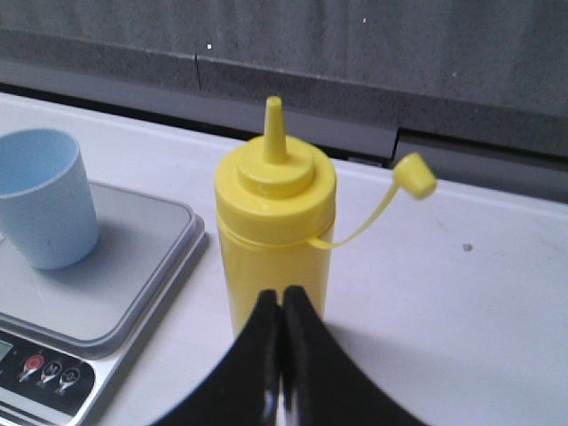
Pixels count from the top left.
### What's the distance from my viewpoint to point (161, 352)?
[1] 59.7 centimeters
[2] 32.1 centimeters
2

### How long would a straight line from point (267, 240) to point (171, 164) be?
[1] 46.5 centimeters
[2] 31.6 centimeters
2

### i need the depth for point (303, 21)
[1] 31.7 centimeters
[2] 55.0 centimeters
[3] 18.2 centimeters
2

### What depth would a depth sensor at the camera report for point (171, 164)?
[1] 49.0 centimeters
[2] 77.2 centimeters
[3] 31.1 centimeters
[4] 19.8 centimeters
1

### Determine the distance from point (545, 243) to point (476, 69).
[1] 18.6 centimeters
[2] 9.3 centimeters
1

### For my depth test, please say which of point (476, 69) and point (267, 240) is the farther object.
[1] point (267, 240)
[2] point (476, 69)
2

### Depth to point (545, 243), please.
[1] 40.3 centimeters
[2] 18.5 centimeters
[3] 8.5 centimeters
1

